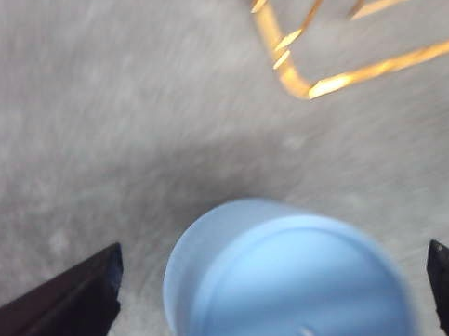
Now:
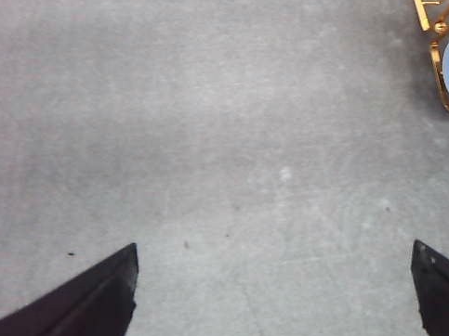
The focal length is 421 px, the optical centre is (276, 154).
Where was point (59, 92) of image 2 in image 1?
out of view
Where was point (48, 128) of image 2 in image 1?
out of view
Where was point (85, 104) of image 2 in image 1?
out of view
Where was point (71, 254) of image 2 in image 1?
out of view
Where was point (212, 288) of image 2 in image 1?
out of view
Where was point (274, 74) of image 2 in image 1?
[20, 86]
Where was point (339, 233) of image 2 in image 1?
[158, 314]
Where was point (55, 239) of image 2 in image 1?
out of view
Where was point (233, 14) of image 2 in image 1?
out of view
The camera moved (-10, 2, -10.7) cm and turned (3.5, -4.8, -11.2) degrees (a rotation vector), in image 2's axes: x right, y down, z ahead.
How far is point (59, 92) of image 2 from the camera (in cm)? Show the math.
Same point in image 1: out of view, so can't triangulate
Depth by eye ≈ 30.4 cm
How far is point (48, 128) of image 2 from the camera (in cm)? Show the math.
Same point in image 1: out of view, so can't triangulate
Depth by eye ≈ 29.7 cm
